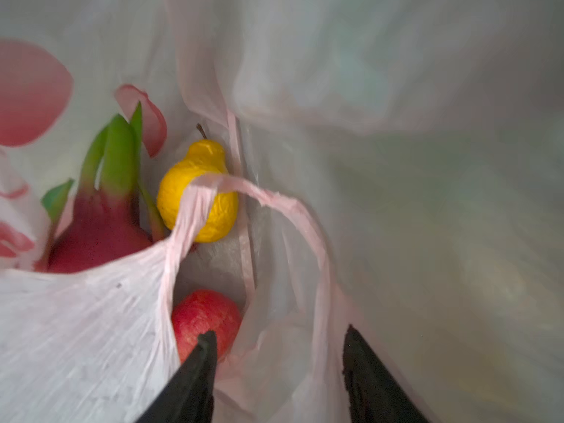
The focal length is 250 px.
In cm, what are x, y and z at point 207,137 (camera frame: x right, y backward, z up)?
(-7.4, -24.3, 6.9)

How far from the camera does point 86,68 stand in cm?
21.6

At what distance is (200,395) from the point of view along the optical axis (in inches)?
3.03

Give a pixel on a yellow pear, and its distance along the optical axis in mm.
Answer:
(224, 213), 201 mm

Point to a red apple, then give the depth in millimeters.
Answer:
[204,318], 188 millimeters

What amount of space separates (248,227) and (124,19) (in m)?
0.219

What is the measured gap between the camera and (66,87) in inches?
8.32

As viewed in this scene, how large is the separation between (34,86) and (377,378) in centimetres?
30.6

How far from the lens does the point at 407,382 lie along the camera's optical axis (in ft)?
0.806

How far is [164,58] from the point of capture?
237 millimetres

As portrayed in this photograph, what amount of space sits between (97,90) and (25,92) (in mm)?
52

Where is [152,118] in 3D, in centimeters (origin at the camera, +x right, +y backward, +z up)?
(-12.2, -23.0, 8.2)

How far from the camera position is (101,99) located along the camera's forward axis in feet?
0.717

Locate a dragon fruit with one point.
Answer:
[100,225]

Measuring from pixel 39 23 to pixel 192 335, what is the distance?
278 mm

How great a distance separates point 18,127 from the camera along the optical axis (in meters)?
0.200

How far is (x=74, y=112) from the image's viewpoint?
212 millimetres
